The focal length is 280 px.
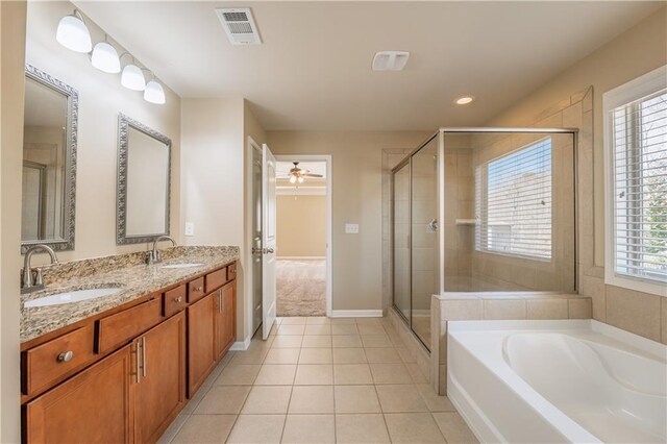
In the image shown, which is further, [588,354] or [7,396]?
[588,354]

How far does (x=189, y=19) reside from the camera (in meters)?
1.60

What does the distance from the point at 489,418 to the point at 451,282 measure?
832mm

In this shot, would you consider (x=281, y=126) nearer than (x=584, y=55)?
No

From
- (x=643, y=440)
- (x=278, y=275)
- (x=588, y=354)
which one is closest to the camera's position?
(x=643, y=440)

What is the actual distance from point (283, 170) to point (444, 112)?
14.7 feet

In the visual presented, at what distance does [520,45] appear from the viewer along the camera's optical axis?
1.83 meters

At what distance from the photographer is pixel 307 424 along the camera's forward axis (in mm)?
1626

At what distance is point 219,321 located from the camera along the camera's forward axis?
7.11 feet

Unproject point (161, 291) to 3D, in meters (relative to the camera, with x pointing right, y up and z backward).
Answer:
(-0.90, -0.36, -1.44)

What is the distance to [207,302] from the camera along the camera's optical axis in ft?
6.47

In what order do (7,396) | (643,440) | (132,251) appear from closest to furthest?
(7,396) → (643,440) → (132,251)

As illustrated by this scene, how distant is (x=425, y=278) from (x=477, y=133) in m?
1.33

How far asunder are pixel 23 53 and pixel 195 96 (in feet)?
6.51

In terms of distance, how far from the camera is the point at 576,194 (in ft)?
6.60

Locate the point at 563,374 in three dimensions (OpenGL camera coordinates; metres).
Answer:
(1.39, -0.93, -1.67)

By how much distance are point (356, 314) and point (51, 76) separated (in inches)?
132

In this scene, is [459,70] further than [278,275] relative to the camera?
No

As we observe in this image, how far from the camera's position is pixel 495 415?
136 centimetres

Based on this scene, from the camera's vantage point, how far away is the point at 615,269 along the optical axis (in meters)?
1.74

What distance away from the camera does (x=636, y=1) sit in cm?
146

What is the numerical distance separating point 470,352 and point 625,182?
1.41 metres

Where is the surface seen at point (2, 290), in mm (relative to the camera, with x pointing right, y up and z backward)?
(-851, -176, -709)
